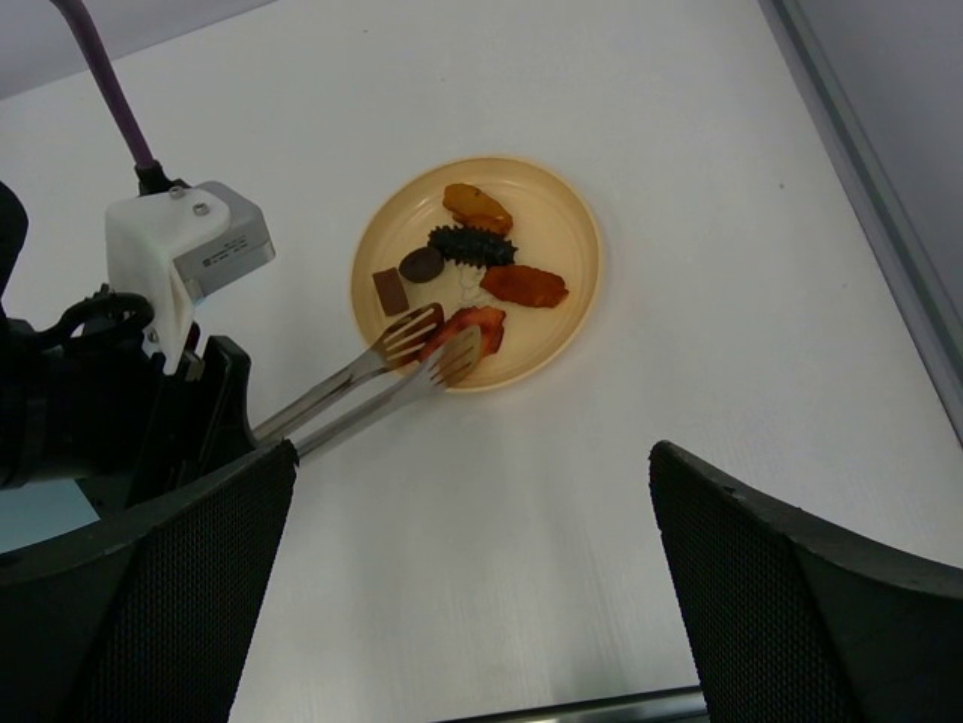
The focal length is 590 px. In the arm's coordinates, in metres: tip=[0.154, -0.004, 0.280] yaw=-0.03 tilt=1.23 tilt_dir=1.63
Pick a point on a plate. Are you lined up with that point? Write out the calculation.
Plate: pixel (557, 240)
Spot straight below the gripper: (565, 528)
Gap right in the image ≈ 0.004 m
Gap up in the image ≈ 0.221 m
Image right, in the arm's axes = (cos(yaw), sin(yaw)) = (cos(-0.03), sin(-0.03)) = (1.000, -0.030)
Image up, in the arm's axes = (-sin(yaw), cos(yaw)) = (0.030, 1.000)
Move = gap right · image right + gap up · image up = 0.004 · (1.000, -0.030) + 0.221 · (0.030, 1.000) = (0.011, 0.221) m
Goal = tip + move = (0.154, -0.004) + (0.011, 0.221) = (0.165, 0.217) m
Distance to move = √(0.011² + 0.221²) = 0.221 m
Lined up (within 0.02 m)? 0.221 ≥ 0.02, so no
